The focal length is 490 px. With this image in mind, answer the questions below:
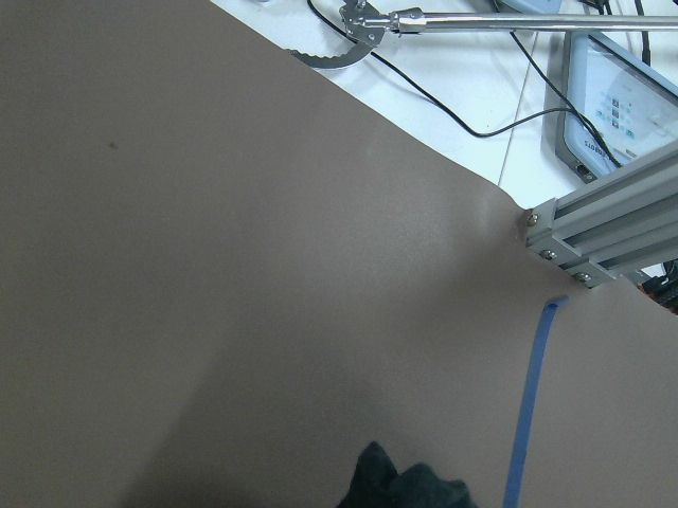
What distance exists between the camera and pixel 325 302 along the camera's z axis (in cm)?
26.9

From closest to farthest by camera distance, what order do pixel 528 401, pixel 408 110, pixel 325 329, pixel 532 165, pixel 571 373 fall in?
1. pixel 325 329
2. pixel 528 401
3. pixel 571 373
4. pixel 408 110
5. pixel 532 165

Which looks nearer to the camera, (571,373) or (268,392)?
(268,392)

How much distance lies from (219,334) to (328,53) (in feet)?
1.070

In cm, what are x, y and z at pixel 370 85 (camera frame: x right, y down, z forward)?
(3.0, -16.6, 47.5)

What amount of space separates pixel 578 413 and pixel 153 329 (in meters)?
0.268

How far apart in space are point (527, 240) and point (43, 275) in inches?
11.34

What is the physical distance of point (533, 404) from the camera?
12.06 inches

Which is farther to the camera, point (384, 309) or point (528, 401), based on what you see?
point (528, 401)

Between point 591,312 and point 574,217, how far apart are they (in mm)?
85

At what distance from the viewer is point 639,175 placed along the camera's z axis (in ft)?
0.914

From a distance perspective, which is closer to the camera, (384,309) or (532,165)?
(384,309)

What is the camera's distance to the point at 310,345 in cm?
25.8

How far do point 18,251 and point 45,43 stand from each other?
11.0 centimetres

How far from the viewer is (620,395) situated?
0.340 m

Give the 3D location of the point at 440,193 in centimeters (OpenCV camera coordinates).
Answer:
(6.7, -4.2, 32.6)

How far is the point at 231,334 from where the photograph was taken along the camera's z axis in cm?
24.2

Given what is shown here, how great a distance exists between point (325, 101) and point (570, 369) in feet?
0.782

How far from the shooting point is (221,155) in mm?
269

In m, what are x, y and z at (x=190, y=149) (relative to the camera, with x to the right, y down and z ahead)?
(-0.080, -0.057, 0.263)

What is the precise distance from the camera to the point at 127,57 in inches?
10.36

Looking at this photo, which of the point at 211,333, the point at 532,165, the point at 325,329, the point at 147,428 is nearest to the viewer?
the point at 147,428

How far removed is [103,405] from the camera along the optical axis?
21.0cm
